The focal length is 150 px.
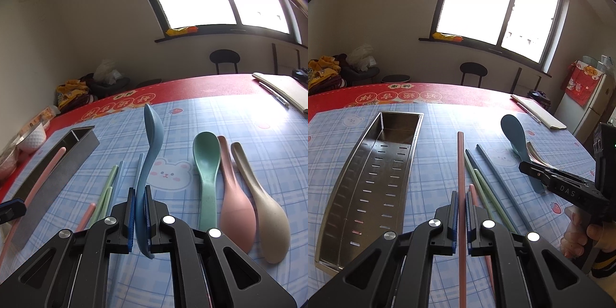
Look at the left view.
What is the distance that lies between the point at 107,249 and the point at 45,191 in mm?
195

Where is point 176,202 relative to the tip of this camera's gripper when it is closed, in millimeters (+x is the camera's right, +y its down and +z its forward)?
(37, 12, 23)

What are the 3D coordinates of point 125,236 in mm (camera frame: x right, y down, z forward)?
(-14, 43, 66)

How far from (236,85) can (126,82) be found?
914 mm

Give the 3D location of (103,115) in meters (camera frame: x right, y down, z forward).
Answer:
(-0.154, -0.122, 0.428)

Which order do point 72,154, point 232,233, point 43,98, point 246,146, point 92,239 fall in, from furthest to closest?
point 43,98
point 72,154
point 246,146
point 232,233
point 92,239

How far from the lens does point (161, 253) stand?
0.369ft

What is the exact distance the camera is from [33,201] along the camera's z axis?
161 millimetres

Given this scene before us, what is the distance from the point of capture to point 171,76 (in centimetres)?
110.4

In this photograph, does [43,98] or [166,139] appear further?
[43,98]

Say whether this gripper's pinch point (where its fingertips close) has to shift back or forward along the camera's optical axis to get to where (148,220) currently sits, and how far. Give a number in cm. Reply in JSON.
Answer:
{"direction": "back", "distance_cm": 5.0}

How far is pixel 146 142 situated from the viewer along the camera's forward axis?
0.247 metres

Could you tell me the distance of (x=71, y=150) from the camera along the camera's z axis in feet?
0.750

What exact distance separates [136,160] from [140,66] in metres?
1.147

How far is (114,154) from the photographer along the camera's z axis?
0.819 feet

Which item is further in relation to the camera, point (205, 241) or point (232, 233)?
point (232, 233)

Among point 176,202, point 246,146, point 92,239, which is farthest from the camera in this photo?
point 246,146

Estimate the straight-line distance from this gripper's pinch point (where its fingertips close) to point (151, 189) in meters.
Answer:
0.047

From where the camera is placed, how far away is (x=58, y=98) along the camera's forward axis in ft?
2.850

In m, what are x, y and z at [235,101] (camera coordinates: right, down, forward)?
(0.183, -0.115, 0.273)

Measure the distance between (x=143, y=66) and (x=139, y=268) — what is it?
1.293m

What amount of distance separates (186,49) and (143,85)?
0.475 m

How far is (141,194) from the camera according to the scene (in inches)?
4.24

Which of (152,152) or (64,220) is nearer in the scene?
(152,152)

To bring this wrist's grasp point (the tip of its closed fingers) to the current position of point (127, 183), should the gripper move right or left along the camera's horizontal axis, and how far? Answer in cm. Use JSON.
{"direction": "left", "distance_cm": 2.3}

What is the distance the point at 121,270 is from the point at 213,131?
8.88 inches

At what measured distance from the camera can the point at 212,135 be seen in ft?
0.594
